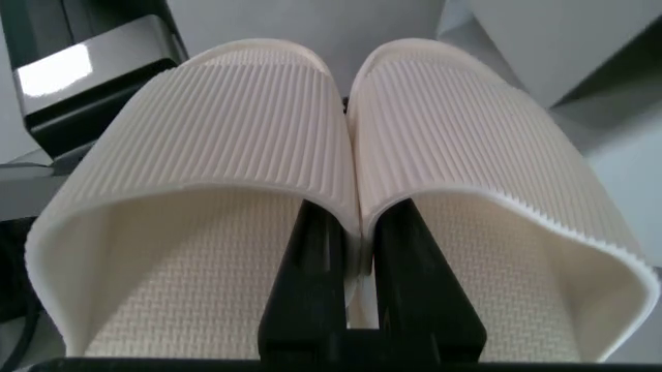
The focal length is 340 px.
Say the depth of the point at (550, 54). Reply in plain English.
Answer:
It's about 50.6 cm away.
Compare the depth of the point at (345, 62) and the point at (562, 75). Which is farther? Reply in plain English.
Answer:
The point at (345, 62) lies farther out.
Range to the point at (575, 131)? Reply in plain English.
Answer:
About 49.8 cm.
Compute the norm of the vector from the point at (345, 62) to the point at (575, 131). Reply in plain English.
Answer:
The distance is about 43.3 cm.
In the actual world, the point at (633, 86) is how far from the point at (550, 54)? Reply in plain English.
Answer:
That's roughly 12.8 cm.
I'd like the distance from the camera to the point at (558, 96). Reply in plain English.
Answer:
51.9 cm, roughly.
